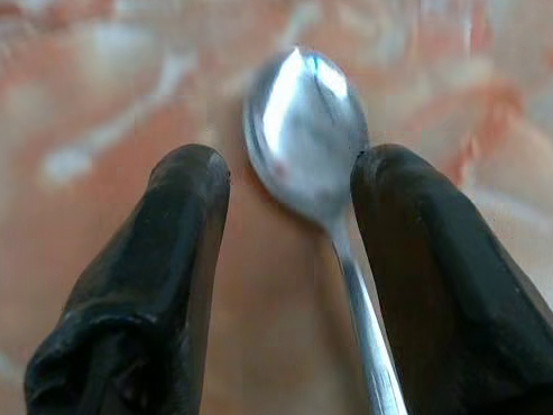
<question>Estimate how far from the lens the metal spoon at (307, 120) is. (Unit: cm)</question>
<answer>Close to 14.8 centimeters.</answer>
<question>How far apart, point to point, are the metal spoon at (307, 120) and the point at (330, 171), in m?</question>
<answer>0.021 meters</answer>
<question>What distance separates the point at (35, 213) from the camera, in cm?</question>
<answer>Approximately 14.2 centimeters.</answer>
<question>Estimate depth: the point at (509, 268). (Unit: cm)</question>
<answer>It's roughly 6.1 centimeters from the lens.</answer>
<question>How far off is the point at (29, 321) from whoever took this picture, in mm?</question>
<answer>The point at (29, 321) sits about 122 millimeters away.</answer>
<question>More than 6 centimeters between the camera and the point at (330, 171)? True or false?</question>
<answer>true</answer>
